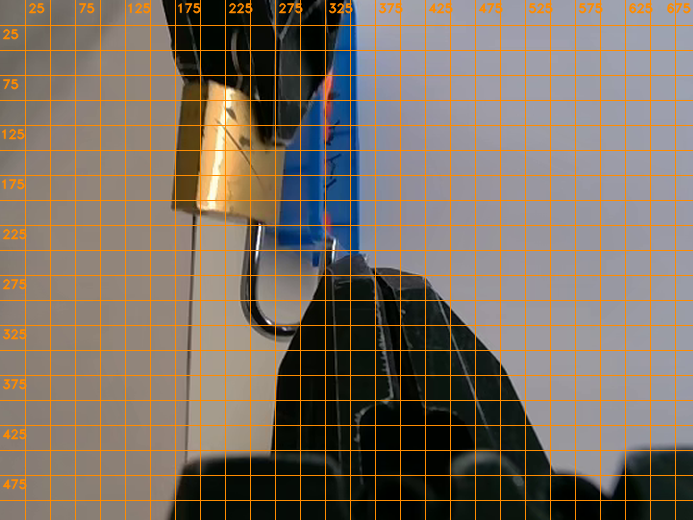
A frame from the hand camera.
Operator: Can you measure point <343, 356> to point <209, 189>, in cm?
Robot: 4 cm
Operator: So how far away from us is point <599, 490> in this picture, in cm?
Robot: 5 cm
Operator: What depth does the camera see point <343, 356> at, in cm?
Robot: 6 cm
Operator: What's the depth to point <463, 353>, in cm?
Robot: 7 cm
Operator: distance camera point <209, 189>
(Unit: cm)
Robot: 9 cm
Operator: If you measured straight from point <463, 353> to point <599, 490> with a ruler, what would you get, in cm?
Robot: 2 cm
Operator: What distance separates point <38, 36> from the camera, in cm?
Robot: 19 cm
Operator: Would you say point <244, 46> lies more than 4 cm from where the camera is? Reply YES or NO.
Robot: YES
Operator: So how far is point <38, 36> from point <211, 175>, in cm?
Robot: 16 cm
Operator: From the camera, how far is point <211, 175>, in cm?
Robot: 9 cm
